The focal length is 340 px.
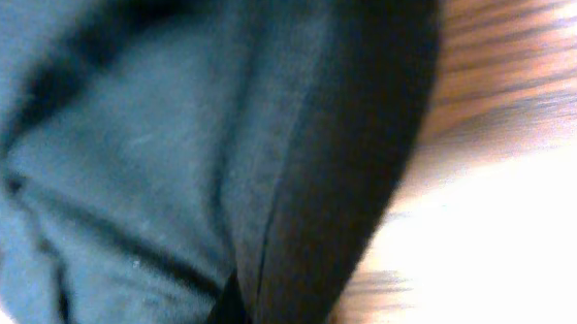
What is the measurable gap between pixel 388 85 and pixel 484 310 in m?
0.069

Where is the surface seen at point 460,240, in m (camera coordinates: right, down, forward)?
(0.046, 0.021, 0.091)

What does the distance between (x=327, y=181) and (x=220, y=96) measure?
38mm

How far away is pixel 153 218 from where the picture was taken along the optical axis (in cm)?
12.3

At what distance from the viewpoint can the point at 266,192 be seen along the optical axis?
0.313 feet

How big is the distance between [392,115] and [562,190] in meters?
0.040

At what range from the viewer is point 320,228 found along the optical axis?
0.095 m

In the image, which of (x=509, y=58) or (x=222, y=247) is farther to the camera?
(x=222, y=247)

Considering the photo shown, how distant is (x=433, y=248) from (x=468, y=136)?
0.110ft

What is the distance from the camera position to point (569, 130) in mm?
72

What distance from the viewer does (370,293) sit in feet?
0.363

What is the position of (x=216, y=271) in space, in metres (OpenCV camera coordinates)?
(-0.025, 0.038, 0.115)

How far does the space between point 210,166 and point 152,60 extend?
3.6cm

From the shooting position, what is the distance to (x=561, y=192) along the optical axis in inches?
3.02

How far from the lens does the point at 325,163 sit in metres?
0.090

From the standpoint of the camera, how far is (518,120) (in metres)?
0.075

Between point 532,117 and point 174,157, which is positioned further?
point 174,157

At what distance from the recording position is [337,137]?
0.285 ft

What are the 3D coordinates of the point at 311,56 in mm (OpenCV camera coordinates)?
(5, -25, 81)

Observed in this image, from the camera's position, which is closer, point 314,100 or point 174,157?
point 314,100

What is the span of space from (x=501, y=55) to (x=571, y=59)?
12 millimetres
